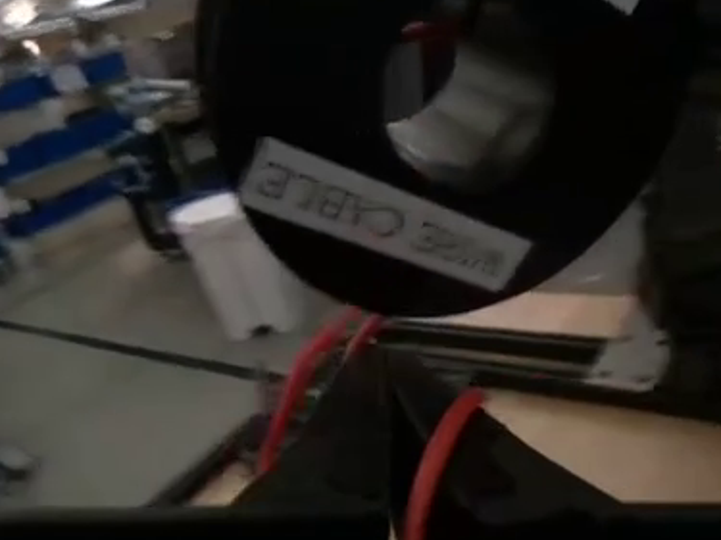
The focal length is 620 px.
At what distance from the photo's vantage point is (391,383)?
0.090 m

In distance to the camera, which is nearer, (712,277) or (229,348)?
(712,277)

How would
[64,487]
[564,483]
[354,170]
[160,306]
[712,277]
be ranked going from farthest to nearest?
[160,306] > [64,487] > [712,277] > [354,170] > [564,483]

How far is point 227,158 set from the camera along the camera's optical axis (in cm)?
8.8

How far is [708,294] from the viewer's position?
42.2cm

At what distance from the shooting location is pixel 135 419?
2356 millimetres

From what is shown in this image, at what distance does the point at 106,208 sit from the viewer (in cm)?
498.0

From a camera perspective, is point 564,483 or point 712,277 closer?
point 564,483

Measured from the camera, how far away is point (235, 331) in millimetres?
2783

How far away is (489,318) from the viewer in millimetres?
703

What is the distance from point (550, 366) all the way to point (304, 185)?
524 mm

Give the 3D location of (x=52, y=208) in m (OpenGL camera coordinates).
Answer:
(-2.445, 0.489, -4.824)

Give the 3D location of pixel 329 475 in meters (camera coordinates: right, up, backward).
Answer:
(-0.003, -0.021, -0.063)

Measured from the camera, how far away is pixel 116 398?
258.0 centimetres

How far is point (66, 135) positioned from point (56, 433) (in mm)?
3202

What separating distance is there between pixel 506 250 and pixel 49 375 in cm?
334.3

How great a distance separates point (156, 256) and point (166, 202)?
0.792m
